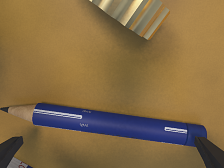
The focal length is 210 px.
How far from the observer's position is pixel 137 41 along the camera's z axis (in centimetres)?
12.4

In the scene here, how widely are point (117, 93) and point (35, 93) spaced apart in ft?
0.179

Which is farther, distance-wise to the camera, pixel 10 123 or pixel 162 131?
pixel 10 123

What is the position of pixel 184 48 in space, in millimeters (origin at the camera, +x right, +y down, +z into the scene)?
(43, -21, 123)

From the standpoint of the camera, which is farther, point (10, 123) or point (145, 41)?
point (10, 123)

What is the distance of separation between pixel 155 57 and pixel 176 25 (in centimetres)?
2.2

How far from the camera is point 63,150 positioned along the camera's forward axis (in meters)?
0.158

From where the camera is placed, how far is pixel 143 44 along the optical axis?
12.5cm

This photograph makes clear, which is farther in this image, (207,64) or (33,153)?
(33,153)

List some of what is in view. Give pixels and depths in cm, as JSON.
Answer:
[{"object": "marker", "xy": [109, 123], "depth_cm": 13.1}]

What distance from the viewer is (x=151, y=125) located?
0.130m

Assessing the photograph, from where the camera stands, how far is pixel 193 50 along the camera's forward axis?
0.403ft

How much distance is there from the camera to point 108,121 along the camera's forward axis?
131 mm

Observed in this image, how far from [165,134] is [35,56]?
94 millimetres

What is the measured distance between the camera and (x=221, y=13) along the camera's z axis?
0.375 ft

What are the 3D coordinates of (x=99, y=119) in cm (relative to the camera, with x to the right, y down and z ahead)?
(-0.8, 2.2, 13.1)

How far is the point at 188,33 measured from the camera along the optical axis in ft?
0.393

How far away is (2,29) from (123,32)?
0.072 m
